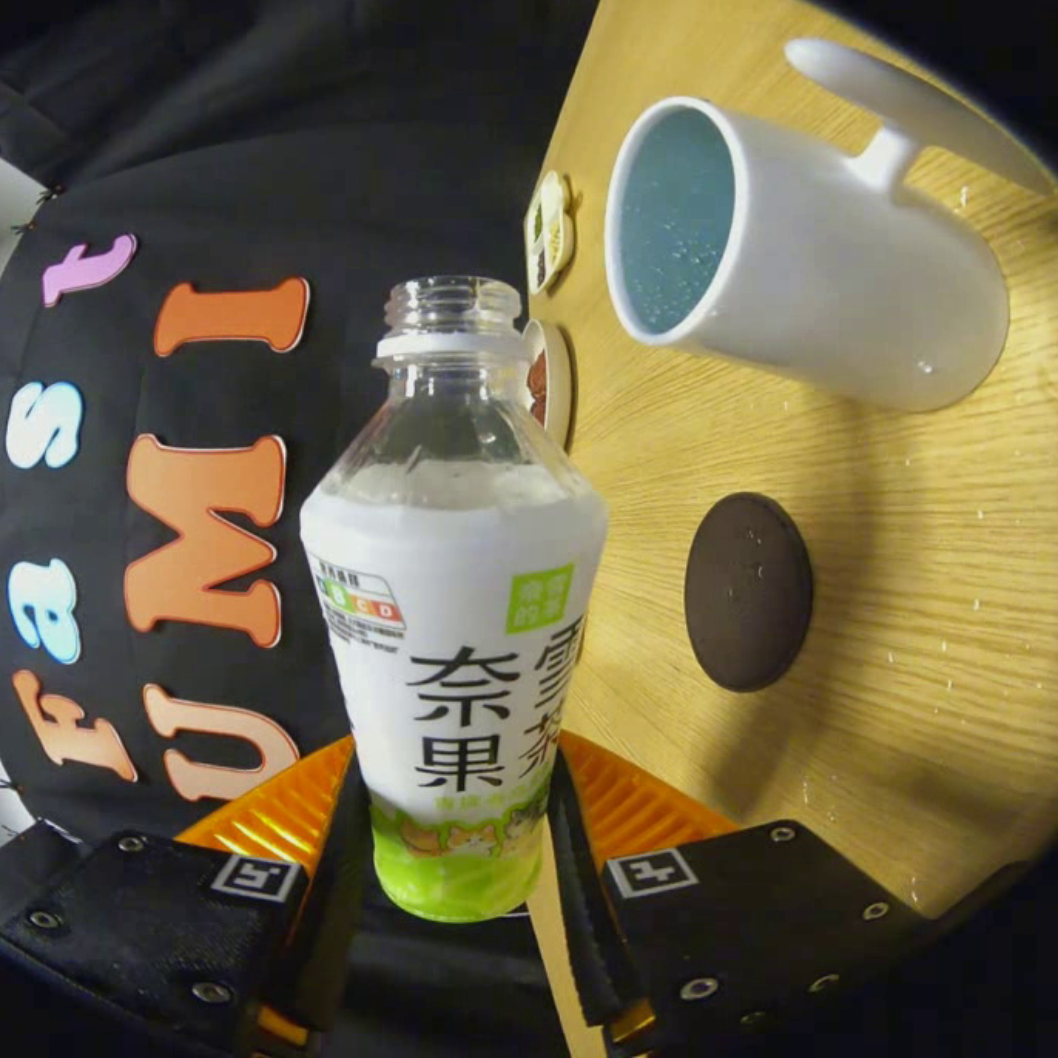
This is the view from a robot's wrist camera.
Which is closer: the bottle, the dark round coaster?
The bottle, it seems.
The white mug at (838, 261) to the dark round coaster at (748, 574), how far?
Somewhere around 18.2 cm.
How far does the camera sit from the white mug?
The depth is 6.2 cm.
